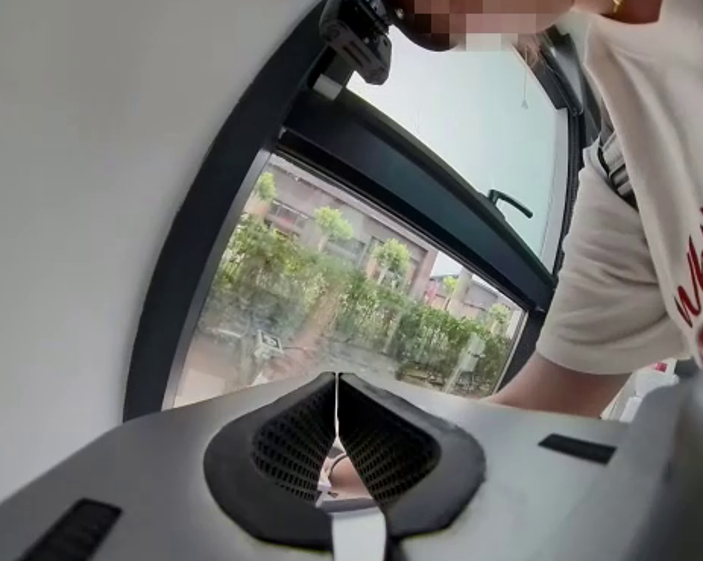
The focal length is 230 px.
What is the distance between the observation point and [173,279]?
18.6cm

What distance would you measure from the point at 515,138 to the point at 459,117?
9.74 inches

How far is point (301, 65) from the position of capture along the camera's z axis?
0.19 metres

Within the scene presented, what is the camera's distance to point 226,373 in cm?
40.8

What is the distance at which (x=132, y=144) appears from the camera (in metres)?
0.11

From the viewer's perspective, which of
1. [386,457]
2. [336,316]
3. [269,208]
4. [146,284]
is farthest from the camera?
[336,316]

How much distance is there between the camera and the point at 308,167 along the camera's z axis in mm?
337

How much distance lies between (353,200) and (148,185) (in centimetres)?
32.7

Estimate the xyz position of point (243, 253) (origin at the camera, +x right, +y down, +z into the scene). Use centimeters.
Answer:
(-18.2, -4.3, 36.0)

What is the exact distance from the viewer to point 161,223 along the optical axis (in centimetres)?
16.6

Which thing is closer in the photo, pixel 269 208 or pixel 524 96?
pixel 269 208

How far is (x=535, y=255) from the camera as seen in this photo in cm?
51.5

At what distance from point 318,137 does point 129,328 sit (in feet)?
1.03

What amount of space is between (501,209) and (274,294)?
0.58m

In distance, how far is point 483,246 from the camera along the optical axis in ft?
1.43

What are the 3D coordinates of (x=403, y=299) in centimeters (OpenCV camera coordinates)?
(11.8, 4.4, 52.3)

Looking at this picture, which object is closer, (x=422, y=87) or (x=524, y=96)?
(x=422, y=87)
